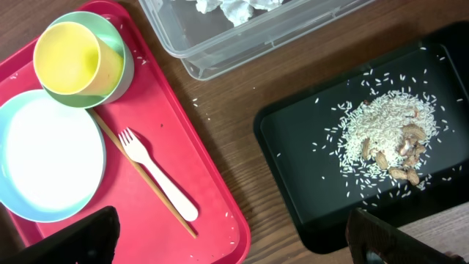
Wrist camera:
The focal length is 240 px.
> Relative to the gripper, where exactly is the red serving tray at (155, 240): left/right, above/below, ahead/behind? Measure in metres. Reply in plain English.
Relative to the gripper's fingertips, the red serving tray at (155, 240) is positioned 0.108 meters to the left, 0.205 meters down and 0.164 meters forward.
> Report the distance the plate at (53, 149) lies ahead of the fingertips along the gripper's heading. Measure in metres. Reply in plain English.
Along the gripper's pointing direction, the plate at (53, 149) lies ahead of the fingertips by 0.226 meters.
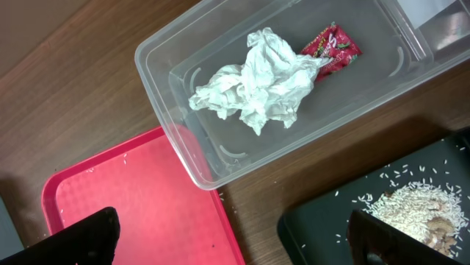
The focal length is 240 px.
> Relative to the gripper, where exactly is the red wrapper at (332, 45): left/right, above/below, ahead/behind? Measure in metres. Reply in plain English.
Relative to the gripper's fingertips, the red wrapper at (332, 45) is positioned 0.127 meters to the right, 0.045 meters up and 0.255 meters forward.
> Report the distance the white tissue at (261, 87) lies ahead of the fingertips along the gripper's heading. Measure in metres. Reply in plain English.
Along the gripper's pointing direction, the white tissue at (261, 87) lies ahead of the fingertips by 0.229 meters.
